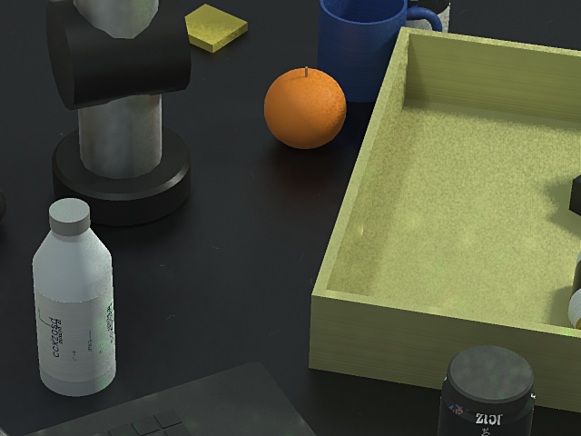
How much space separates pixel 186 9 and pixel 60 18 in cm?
38.7

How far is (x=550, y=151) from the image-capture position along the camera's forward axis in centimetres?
184.7

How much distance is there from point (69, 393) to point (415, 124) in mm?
471

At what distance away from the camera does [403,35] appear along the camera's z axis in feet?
6.109

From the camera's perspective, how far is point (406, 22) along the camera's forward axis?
1.951 meters

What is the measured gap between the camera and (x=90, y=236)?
1514 millimetres

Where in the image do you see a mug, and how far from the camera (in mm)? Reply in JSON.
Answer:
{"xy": [362, 42], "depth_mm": 1867}

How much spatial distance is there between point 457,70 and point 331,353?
1.290ft

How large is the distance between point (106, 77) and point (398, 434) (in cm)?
38.1

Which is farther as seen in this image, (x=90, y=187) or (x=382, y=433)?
(x=90, y=187)

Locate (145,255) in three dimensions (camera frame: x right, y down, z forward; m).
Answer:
(-0.123, 0.032, 1.717)

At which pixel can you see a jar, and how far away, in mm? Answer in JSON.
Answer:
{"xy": [487, 394], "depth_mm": 1426}

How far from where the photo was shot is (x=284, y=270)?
1.706 m

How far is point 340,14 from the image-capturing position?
193.4 cm

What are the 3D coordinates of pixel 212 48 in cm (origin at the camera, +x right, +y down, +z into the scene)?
(-7.5, -16.4, 196.6)

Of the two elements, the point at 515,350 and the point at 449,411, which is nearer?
the point at 449,411

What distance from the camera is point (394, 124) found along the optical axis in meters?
1.858

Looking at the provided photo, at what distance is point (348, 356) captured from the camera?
1593 mm

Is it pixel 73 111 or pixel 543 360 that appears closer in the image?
pixel 543 360
